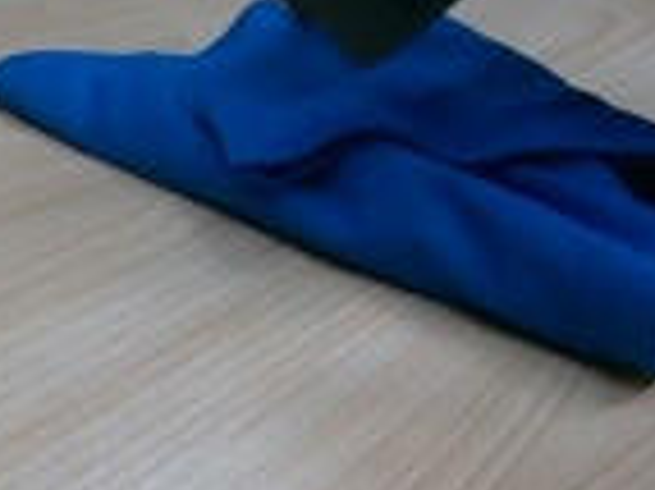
> Ranking the point at (556, 235) and the point at (125, 217) by distance from the camera, which comes out farther?
the point at (125, 217)
> How far is the point at (510, 144) from me, looking through this camera?
11in
> Now find how far the cloth near (442, 176) is from the point at (61, 212).
4in
> How much is the distance from the point at (125, 217) to the point at (616, 139)?
5in
> Distance of the cloth near (442, 176) from the lens?
10in
